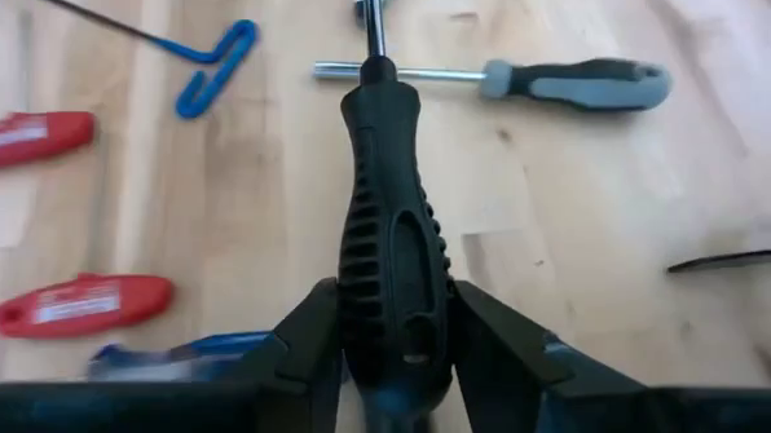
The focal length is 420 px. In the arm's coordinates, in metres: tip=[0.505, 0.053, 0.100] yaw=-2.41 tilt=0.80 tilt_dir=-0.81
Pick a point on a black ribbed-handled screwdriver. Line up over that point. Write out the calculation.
Black ribbed-handled screwdriver: at (392, 278)
Where the gripper would land: (399, 292)
Error right in the picture ≈ -0.003 m
Error up in the picture ≈ -0.003 m
Picture right, in the arm's axes = (cos(yaw), sin(yaw)) = (cos(-2.41), sin(-2.41)) = (-0.744, -0.668)
Picture up, in the arm's axes = (-sin(yaw), cos(yaw)) = (0.668, -0.744)
Move = error right · picture right + error up · picture up = -0.003 · (-0.744, -0.668) + (-0.003) · (0.668, -0.744) = (0.000, 0.004) m
New position = tip + move = (0.505, 0.053) + (0.000, 0.004) = (0.505, 0.057) m
Length of the move = √(0.000² + 0.004²) = 0.004 m
Lined up before moving (within 0.02 m)? 0.004 < 0.02, so yes
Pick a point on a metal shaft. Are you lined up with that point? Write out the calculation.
Metal shaft: at (378, 47)
Where the gripper would land: (399, 292)
Error right in the picture ≈ -0.005 m
Error up in the picture ≈ 0.066 m
Picture right, in the arm's axes = (cos(yaw), sin(yaw)) = (cos(-2.41), sin(-2.41)) = (-0.744, -0.668)
Picture up, in the arm's axes = (-sin(yaw), cos(yaw)) = (0.668, -0.744)
Move = error right · picture right + error up · picture up = -0.005 · (-0.744, -0.668) + 0.066 · (0.668, -0.744) = (0.048, -0.046) m
New position = tip + move = (0.505, 0.053) + (0.048, -0.046) = (0.553, 0.007) m
Length of the move = √(0.048² + (-0.046)²) = 0.066 m
Lined up (within 0.02 m)? 0.066 ≥ 0.02, so no
